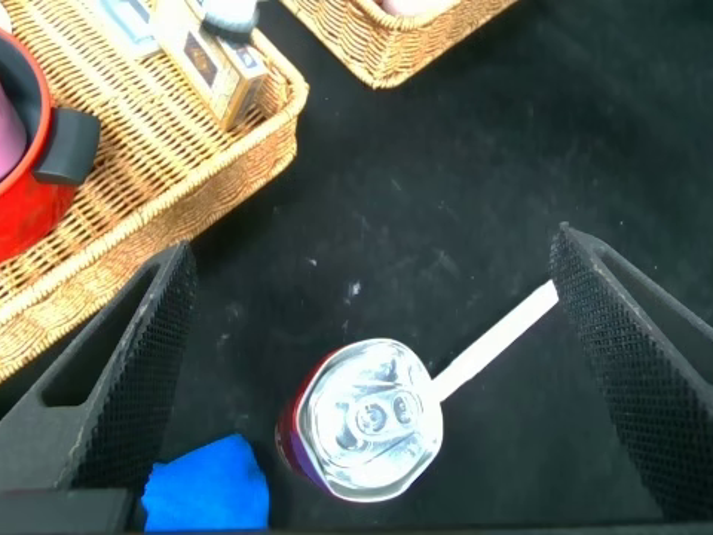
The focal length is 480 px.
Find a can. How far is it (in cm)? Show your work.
Pixel: (358, 436)
Edge pixels: (321, 486), (415, 356)
Apparent size = √((415 − 321)² + (486 − 356)²) = 160 px
Physical size ≈ 5.6 cm
Depth = focal length × physical size / apparent size = 480 × 5.6 / 160 = 16.8 cm
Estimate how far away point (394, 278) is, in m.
0.349
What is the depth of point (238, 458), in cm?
25.7
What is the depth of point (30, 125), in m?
0.299
